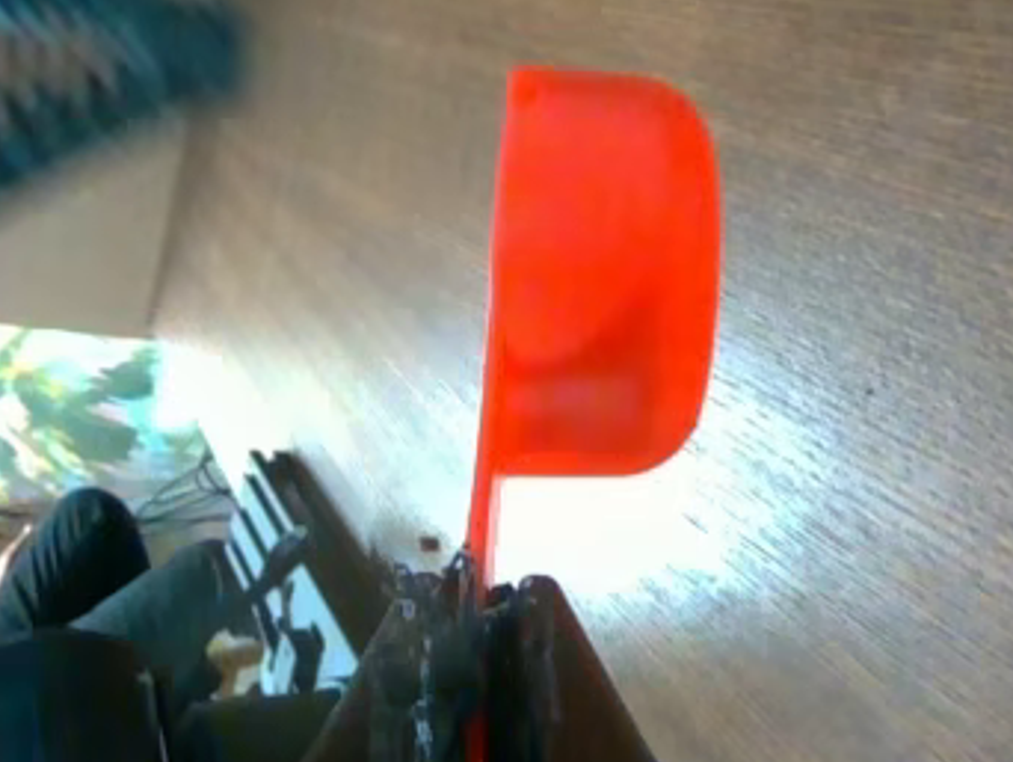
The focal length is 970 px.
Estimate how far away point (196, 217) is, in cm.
72.3
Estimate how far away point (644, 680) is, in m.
0.268
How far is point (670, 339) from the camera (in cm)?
11.2
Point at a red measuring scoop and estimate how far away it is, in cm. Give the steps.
Location: (602, 318)
Endpoints: (490, 325), (712, 343)
Size in the image = √((712 − 490)² + (343 − 325)²) = 223 px
True size ≈ 2.7 cm
Distance from the camera = focal length × true size / size in the image = 970 × 2.7 / 223 = 11.7 cm
